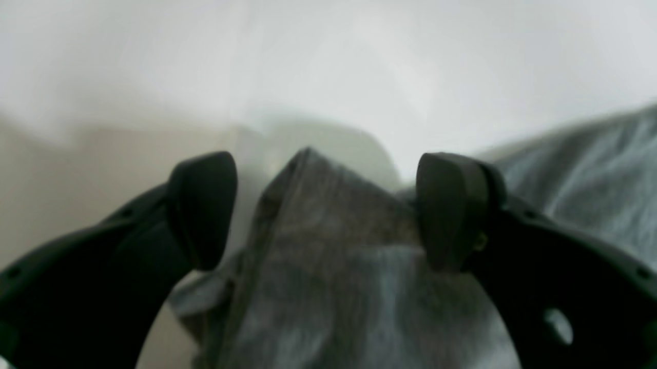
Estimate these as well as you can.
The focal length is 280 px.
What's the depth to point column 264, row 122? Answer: 0.124 m
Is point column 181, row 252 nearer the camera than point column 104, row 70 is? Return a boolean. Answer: true
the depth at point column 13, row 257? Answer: 0.114 m
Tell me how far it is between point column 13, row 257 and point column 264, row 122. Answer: 0.119 m
